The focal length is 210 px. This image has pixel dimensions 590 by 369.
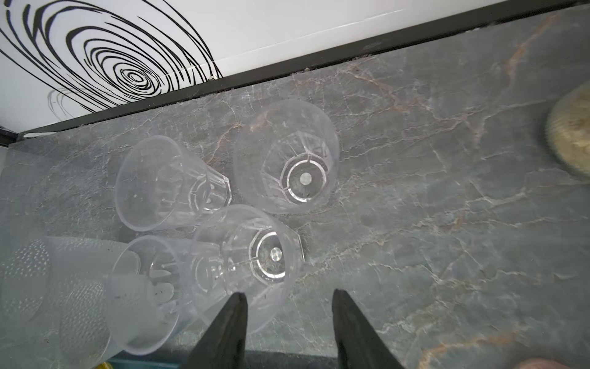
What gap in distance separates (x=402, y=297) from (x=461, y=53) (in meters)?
0.239

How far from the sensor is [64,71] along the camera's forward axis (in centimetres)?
33.5

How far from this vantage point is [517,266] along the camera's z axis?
17.0cm

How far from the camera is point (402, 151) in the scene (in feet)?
0.702

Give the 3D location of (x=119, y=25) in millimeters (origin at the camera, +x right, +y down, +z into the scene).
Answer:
(-218, -190, 266)

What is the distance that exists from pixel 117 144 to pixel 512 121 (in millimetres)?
520

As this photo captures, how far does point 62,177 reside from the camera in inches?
14.84

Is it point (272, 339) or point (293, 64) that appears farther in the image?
point (293, 64)

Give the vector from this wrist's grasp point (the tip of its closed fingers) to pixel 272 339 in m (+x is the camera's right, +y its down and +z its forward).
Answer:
(-0.015, 0.102, 0.121)

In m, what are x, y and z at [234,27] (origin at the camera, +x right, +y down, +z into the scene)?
(-0.070, -0.187, 0.265)

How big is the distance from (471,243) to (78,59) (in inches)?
21.54

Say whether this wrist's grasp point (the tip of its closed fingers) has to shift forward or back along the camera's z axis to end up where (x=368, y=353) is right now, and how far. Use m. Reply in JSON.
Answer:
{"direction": "back", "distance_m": 0.035}

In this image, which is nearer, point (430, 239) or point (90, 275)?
point (430, 239)

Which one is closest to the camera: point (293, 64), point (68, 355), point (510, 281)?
point (510, 281)

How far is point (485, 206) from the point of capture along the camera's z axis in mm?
184

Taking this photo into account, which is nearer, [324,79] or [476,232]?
[476,232]

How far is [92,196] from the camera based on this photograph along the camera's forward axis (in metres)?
0.344

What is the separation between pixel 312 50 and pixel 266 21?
0.071 m

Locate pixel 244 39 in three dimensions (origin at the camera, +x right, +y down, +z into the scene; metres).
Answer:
(-0.059, -0.182, 0.280)

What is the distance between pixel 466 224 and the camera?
0.609 feet

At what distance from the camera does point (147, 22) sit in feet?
0.860

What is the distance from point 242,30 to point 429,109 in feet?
0.792

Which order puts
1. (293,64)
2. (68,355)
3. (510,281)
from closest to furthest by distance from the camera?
(510,281)
(68,355)
(293,64)

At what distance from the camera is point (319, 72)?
26.0 centimetres

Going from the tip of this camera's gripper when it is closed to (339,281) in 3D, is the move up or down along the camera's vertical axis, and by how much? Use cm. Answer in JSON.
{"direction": "down", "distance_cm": 4.2}

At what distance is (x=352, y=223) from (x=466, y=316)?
11.5 cm

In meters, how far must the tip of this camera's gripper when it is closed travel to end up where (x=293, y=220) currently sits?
0.141
